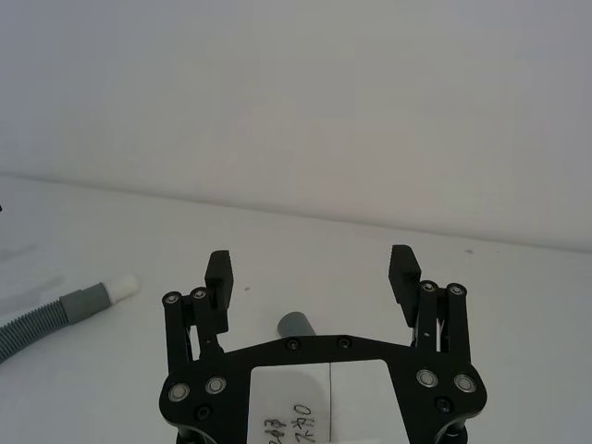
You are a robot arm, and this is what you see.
### If you measured from the camera, would the spot at pixel (131,59) or the spot at pixel (25,181) be closer?
A. the spot at pixel (25,181)
B. the spot at pixel (131,59)
B.

### For this image, determine the depth of the spot at pixel (490,133).
A. 0.575 m
B. 1.205 m
C. 0.833 m
D. 0.398 m
D.

### What's the distance to the spot at pixel (235,252) from the camera position?
A. 0.411 m
B. 0.242 m
A.

### quick check: the spot at pixel (346,354) or the spot at pixel (548,69) closer to cam?
A. the spot at pixel (548,69)
B. the spot at pixel (346,354)
B.

### How far is the spot at pixel (35,160) from where the picture was taken?
A. 3.392 m
B. 0.973 m
C. 0.521 m
D. 1.816 m
C.

### how far away is the spot at pixel (25,181) from the spot at pixel (235,252)
A. 0.756 m
B. 0.162 m
C. 0.350 m
D. 0.075 m
C.

